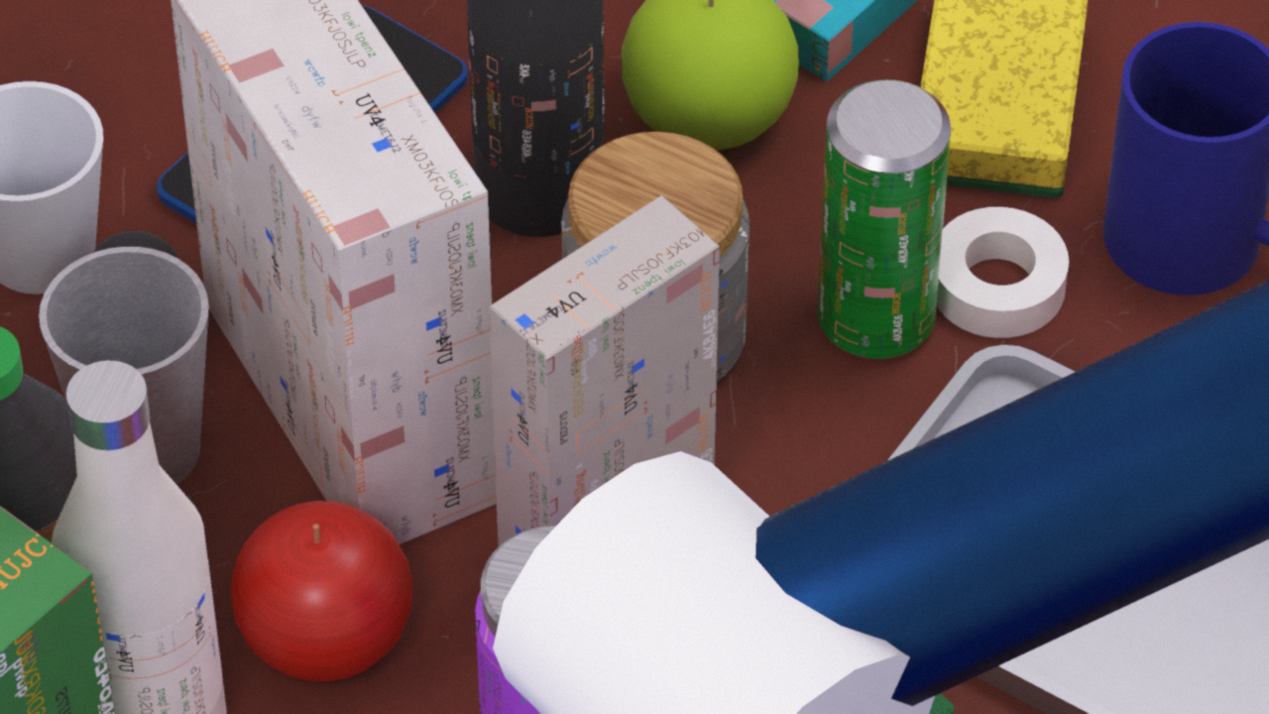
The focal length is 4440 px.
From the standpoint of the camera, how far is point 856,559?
1.443 meters

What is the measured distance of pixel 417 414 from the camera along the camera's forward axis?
1855 millimetres

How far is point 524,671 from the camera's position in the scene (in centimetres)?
147.8

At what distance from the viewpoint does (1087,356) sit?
1.984 meters

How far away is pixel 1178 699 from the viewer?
6.111ft

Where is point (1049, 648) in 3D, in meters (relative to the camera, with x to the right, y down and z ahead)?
(0.176, 0.123, 1.879)

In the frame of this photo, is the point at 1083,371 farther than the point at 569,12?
No

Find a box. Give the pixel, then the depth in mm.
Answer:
(604, 365), 1790 mm

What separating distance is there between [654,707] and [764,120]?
2.078ft

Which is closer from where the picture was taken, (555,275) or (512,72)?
(555,275)

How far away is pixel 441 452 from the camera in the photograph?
1883 mm

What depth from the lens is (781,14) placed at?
2034mm

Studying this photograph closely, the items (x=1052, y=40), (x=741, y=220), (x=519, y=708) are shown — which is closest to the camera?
(x=519, y=708)

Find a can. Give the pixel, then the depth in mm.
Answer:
(882, 218), 1903 mm

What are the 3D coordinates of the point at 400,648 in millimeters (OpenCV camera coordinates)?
(-99, 123, 1883)

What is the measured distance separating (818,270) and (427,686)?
286 millimetres

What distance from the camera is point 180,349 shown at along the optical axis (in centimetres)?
186.3

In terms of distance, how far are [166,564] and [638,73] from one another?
1.332 ft

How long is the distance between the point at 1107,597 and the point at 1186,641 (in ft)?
1.444
